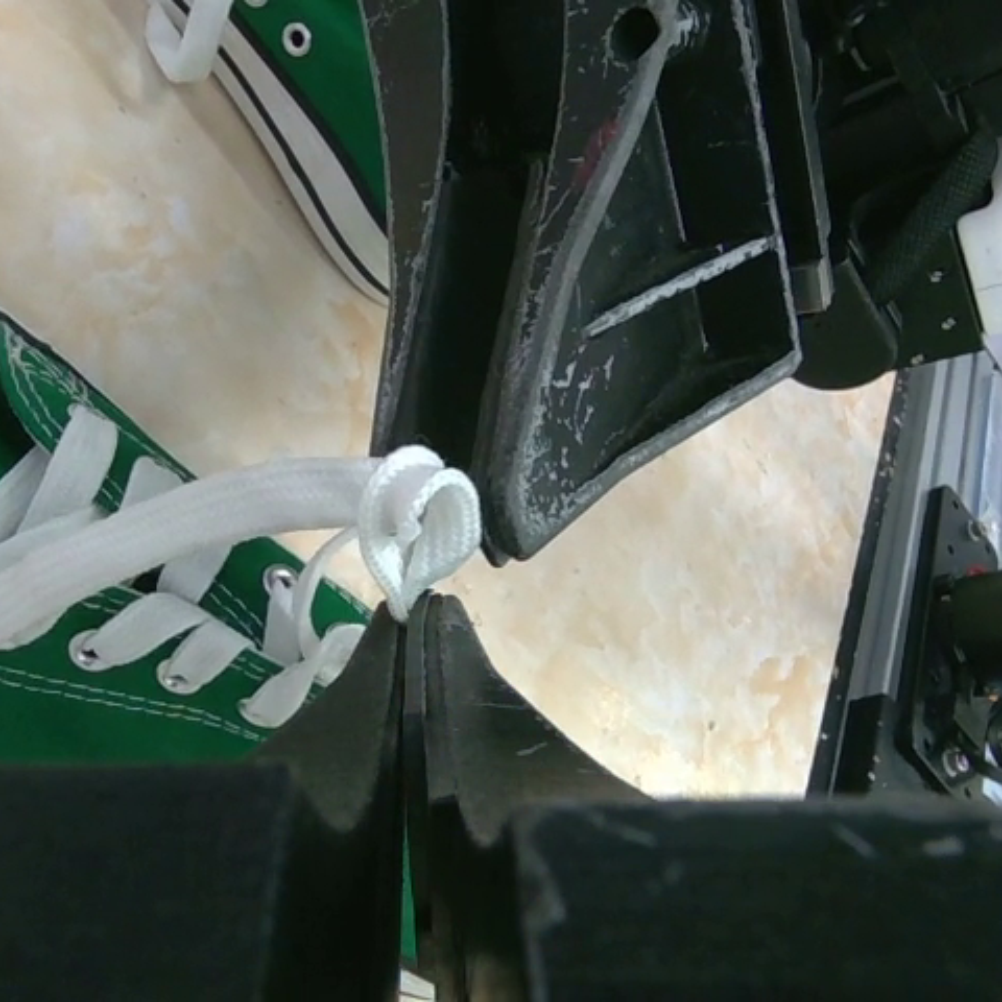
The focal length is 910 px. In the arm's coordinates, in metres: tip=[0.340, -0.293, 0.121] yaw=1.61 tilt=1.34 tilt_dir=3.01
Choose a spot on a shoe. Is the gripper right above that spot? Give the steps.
Shoe: pixel (280, 51)
Going straight down, the gripper lands at: (299, 667)
Offset right in the picture ≈ -0.008 m
Offset up in the picture ≈ 0.188 m
Picture right, in the arm's axes = (cos(yaw), sin(yaw)) = (cos(1.61), sin(1.61)) = (-0.039, 0.999)
Picture up, in the arm's axes = (-sin(yaw), cos(yaw)) = (-0.999, -0.039)
Move = offset right · picture right + offset up · picture up = -0.008 · (-0.039, 0.999) + 0.188 · (-0.999, -0.039) = (-0.188, -0.015) m
New position = tip + move = (0.340, -0.293) + (-0.188, -0.015) = (0.152, -0.308) m
Distance to move = √((-0.188)² + (-0.015)²) = 0.189 m
Lined up (within 0.02 m)? 0.189 ≥ 0.02, so no
